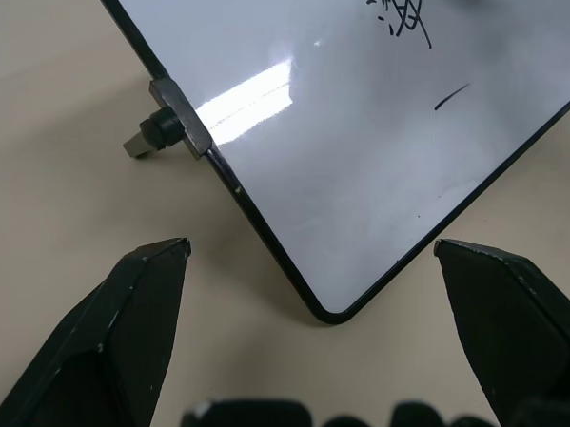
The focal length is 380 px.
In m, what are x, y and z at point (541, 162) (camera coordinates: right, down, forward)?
(0.140, -0.028, 0.202)

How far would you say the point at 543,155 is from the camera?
20.5 centimetres

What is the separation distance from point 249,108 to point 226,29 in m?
0.03

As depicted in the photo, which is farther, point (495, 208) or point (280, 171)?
point (495, 208)

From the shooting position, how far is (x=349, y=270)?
14.9 centimetres

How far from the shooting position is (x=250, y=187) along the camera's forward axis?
0.14 metres

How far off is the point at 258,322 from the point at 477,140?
0.14m

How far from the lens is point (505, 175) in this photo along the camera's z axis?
0.647ft

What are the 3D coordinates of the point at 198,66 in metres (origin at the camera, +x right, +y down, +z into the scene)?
(-0.030, -0.051, 0.130)

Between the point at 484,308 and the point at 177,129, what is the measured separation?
0.10 metres

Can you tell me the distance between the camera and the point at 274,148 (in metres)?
0.14

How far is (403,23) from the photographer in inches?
6.70

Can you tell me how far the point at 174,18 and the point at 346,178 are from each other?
86mm

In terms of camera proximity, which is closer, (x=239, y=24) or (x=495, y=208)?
(x=239, y=24)

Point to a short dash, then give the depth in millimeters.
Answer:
(452, 95), 181 millimeters

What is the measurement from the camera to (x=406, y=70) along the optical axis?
0.556ft

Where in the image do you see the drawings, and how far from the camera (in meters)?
(402,11), 0.170 meters

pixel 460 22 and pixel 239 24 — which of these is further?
pixel 460 22

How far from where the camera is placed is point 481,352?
0.269ft
